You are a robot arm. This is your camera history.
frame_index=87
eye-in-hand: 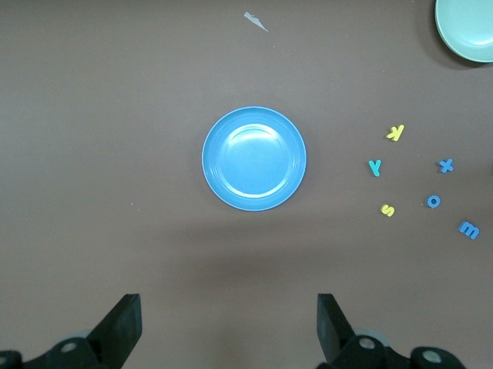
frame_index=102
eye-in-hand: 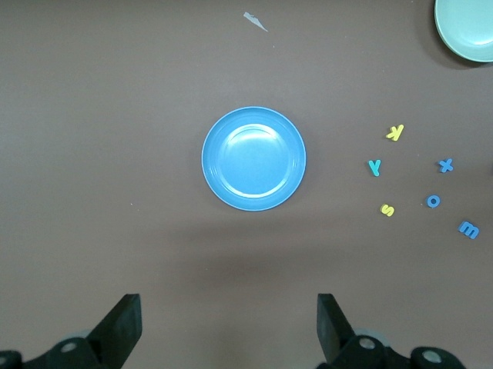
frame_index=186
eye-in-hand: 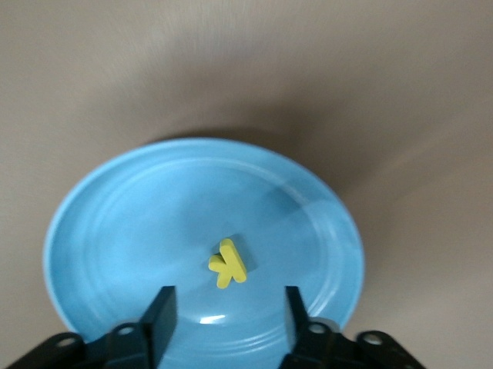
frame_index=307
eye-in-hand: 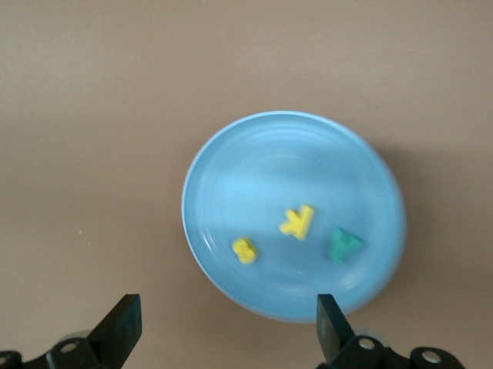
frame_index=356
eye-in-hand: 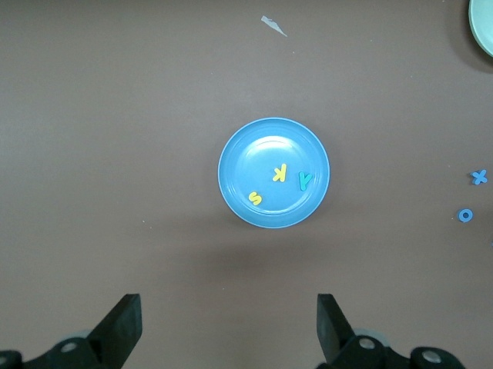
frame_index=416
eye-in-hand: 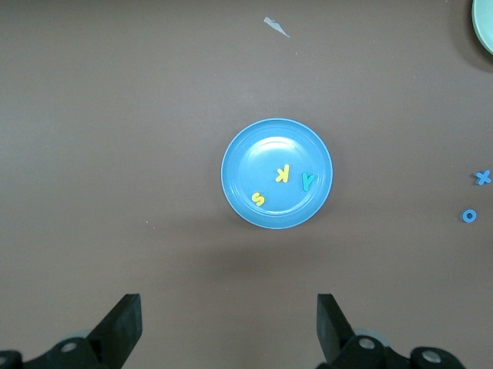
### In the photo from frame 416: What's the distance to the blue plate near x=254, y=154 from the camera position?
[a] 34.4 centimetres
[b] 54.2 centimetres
[b] 54.2 centimetres

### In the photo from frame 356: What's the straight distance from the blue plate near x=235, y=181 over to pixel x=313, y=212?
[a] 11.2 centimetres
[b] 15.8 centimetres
[b] 15.8 centimetres

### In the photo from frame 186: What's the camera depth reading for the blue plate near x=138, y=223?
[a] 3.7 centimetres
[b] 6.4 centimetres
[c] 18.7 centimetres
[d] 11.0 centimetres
[c] 18.7 centimetres

